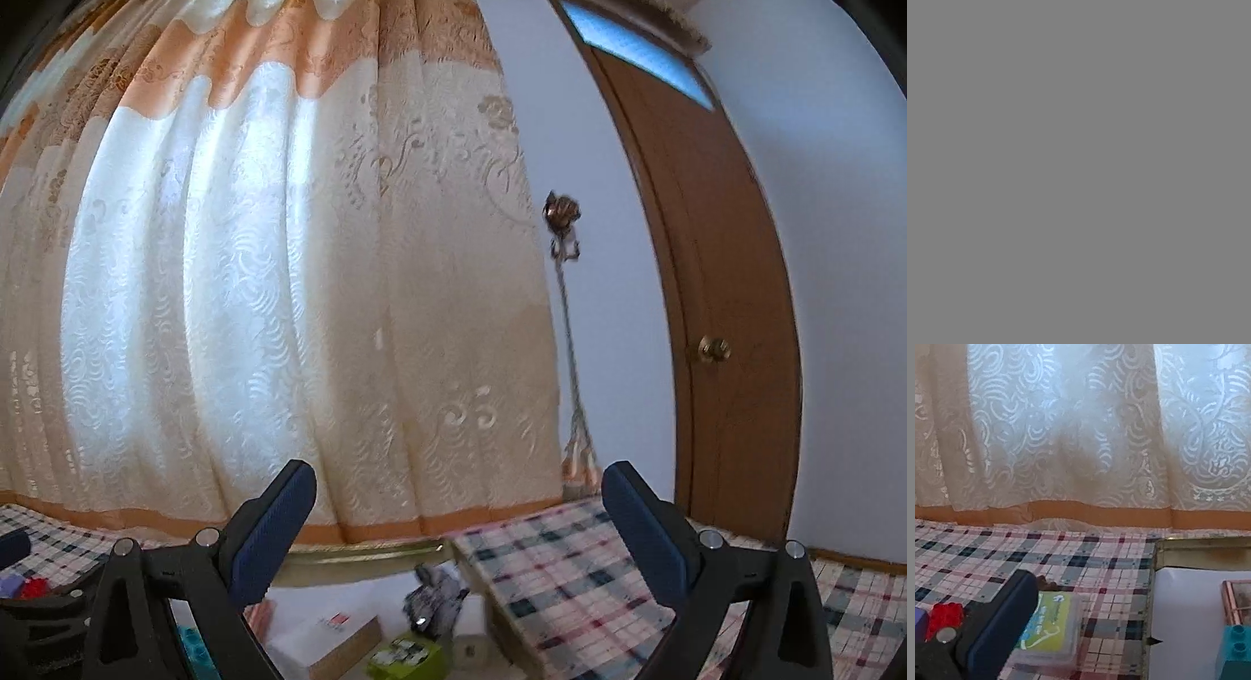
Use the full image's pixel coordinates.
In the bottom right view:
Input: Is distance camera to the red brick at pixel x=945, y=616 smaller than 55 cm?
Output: Yep.
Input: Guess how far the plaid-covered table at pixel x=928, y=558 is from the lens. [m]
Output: From the viewpoint of this photo, the plaid-covered table at pixel x=928, y=558 is 0.379 m away.
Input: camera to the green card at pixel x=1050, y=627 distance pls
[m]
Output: The range from the camera to the green card at pixel x=1050, y=627 is 0.215 m.
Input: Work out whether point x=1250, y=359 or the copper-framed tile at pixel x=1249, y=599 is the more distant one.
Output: Between point x=1250, y=359 and the copper-framed tile at pixel x=1249, y=599, the object deeper in the scene is point x=1250, y=359.
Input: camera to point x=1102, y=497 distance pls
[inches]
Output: The z-distance from the camera to point x=1102, y=497 is 16.0 in.
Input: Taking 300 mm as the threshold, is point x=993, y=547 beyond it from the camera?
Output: Yep.
